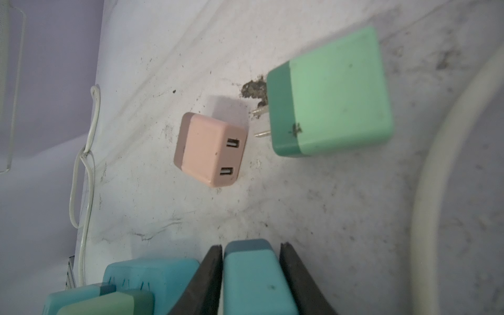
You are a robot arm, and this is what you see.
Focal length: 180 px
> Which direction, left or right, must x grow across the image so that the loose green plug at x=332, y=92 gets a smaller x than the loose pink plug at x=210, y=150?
Left
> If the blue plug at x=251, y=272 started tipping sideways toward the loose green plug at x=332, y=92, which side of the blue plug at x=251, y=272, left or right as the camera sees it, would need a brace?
Right
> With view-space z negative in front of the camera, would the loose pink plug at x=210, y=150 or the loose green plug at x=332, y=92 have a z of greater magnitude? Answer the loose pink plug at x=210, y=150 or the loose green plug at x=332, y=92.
The loose pink plug
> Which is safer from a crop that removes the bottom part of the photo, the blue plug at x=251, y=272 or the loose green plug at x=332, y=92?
The loose green plug
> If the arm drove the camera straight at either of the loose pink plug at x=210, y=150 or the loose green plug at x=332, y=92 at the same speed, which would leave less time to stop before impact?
The loose green plug
